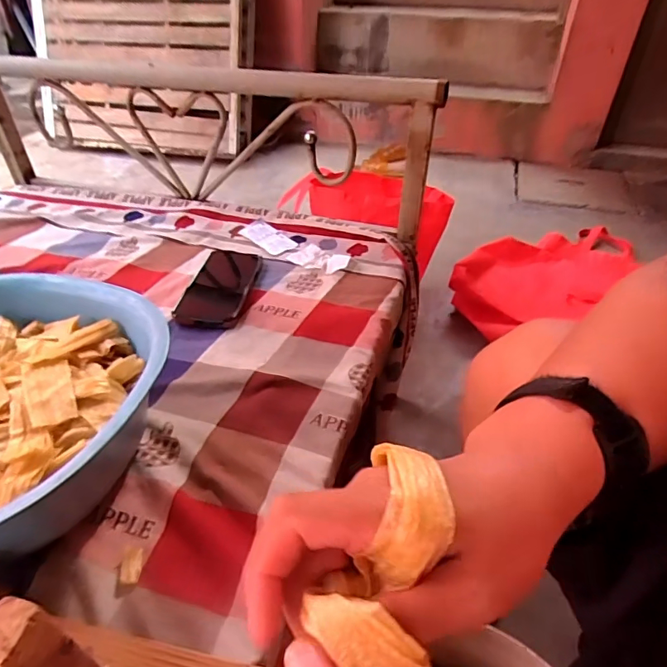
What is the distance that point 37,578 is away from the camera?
33.5cm

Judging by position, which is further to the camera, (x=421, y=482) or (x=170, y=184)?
(x=170, y=184)

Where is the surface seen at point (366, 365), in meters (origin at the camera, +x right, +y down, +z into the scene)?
(0.035, 0.034, 0.521)

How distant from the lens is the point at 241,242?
0.73m

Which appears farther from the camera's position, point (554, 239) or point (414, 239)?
point (554, 239)

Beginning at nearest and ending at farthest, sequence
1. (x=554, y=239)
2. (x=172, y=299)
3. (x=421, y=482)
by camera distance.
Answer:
(x=421, y=482)
(x=172, y=299)
(x=554, y=239)

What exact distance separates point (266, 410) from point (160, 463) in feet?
0.35

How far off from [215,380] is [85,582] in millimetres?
209

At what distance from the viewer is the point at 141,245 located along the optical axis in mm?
713

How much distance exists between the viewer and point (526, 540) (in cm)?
19.8

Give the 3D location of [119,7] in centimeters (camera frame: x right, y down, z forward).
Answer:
(-70.8, -107.8, 156.8)

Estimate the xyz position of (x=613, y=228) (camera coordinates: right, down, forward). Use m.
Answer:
(0.951, -0.356, 1.652)

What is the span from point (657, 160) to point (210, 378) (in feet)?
7.13

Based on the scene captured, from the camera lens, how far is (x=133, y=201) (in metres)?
0.80

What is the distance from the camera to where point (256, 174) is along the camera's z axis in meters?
1.79

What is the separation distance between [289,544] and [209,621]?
203 mm

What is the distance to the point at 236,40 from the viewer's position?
163.3 centimetres

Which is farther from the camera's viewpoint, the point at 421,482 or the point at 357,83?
the point at 357,83

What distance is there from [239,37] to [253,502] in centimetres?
172.7

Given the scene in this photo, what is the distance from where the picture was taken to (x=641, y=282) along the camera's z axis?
33.2 centimetres

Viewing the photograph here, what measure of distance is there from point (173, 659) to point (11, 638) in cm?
10.6

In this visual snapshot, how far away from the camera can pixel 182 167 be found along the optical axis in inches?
70.41

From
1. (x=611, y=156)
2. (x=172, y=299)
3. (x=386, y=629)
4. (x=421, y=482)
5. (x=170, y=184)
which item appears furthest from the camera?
(x=611, y=156)
